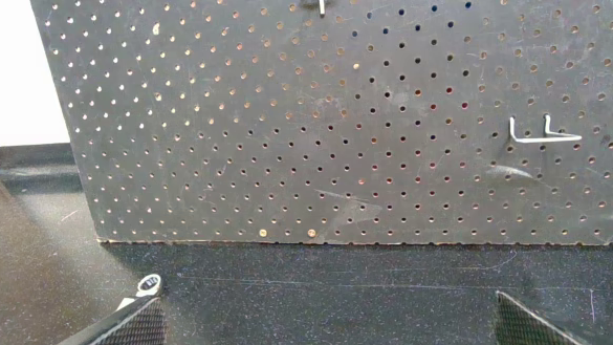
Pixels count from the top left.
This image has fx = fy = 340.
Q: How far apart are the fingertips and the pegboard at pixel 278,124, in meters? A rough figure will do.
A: 0.24 m
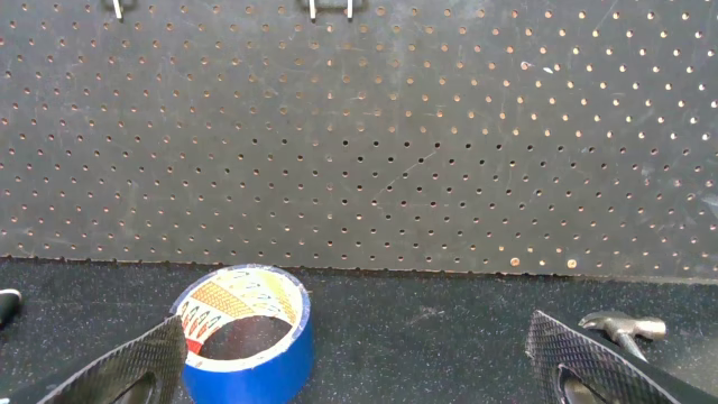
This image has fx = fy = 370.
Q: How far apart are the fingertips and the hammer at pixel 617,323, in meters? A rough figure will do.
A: 0.25 m
